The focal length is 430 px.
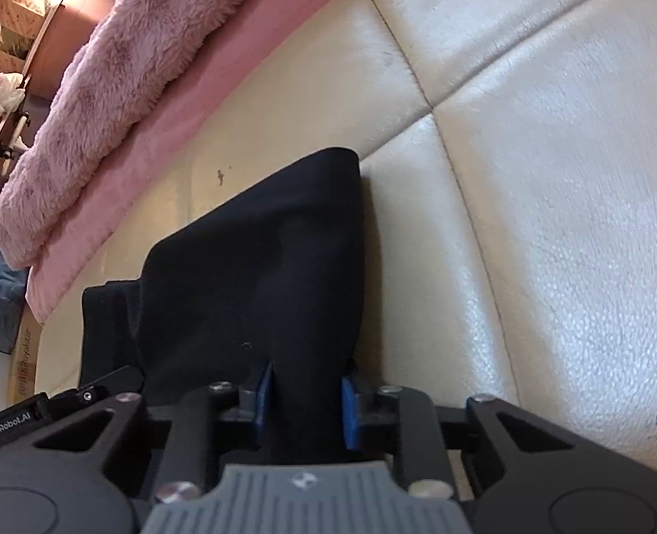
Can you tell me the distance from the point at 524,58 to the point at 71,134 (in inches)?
19.20

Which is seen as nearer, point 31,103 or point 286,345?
point 286,345

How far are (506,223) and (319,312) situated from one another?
0.07 metres

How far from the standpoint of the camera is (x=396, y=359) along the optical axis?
5.98 inches

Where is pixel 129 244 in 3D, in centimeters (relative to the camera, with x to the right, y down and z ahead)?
(-20.1, -2.4, 40.2)

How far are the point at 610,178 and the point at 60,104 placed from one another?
1.764ft

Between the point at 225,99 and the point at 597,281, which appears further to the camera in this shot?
the point at 225,99

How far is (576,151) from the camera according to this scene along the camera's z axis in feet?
0.40

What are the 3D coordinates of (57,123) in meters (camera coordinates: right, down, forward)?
(-0.333, -0.180, 0.431)

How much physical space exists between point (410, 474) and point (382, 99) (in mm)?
177

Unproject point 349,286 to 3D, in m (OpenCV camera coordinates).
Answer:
(0.008, 0.007, 0.150)

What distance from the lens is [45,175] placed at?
0.49 m

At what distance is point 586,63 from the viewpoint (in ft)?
0.40

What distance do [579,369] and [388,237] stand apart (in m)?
0.09

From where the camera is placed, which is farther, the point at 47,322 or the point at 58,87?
the point at 58,87

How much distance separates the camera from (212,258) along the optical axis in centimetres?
19.0

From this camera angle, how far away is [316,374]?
13.7 centimetres

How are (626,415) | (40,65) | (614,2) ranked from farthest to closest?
(40,65) > (614,2) > (626,415)

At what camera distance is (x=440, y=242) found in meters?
0.15

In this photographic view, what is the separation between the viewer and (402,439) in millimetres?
75

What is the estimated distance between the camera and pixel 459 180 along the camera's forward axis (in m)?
0.15

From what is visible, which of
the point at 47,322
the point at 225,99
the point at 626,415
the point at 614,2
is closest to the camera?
the point at 626,415

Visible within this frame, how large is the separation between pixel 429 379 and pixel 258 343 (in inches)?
2.59
